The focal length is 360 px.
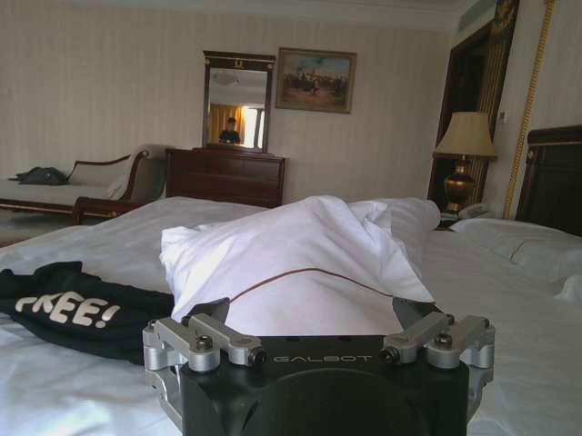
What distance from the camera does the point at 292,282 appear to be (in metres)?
0.358

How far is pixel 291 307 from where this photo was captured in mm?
338

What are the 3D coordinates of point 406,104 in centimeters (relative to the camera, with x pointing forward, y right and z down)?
(364.6, 115.9, -120.5)

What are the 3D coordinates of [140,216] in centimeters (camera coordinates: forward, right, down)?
(151.9, -64.7, -2.6)

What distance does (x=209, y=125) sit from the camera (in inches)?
147.37

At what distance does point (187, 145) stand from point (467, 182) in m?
2.753

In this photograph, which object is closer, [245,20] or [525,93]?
[525,93]

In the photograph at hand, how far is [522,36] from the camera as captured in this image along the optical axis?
232.0 cm

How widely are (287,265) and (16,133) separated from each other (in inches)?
184.97

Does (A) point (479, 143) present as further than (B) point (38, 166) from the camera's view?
No

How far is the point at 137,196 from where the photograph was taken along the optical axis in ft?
11.028

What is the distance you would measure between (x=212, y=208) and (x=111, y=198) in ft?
6.537

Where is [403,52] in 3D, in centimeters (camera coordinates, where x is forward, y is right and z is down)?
(355.5, 110.6, -170.6)

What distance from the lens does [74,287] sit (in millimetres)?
612

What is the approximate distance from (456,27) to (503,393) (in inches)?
149.65

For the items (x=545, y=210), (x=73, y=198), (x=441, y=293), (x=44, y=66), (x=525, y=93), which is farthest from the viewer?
(x=44, y=66)

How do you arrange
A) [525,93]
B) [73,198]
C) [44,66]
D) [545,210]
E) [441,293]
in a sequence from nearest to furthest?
[441,293] < [545,210] < [525,93] < [73,198] < [44,66]

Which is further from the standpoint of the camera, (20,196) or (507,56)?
(20,196)

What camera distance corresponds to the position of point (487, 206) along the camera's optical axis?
231.6 centimetres

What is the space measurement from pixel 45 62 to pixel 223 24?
1924 mm

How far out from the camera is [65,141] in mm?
3860

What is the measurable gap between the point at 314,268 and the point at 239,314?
0.091 metres

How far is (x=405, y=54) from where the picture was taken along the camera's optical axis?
355.8 cm
